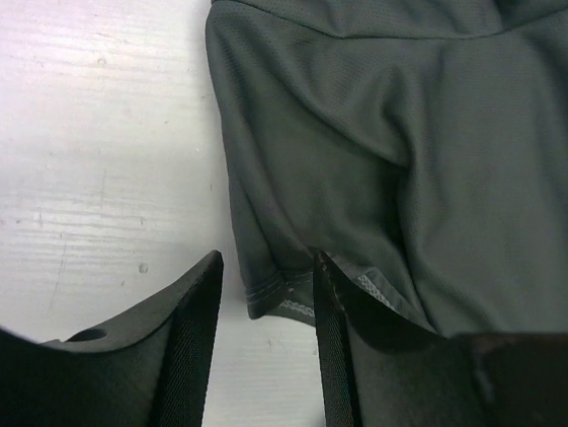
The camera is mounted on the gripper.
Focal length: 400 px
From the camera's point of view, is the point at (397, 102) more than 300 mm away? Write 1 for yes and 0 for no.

0

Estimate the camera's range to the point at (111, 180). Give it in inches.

6.4 in

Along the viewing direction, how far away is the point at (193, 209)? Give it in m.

0.171 m

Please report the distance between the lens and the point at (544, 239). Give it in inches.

6.7 in

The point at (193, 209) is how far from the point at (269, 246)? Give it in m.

0.037 m

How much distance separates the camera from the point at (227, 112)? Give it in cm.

15.6 cm

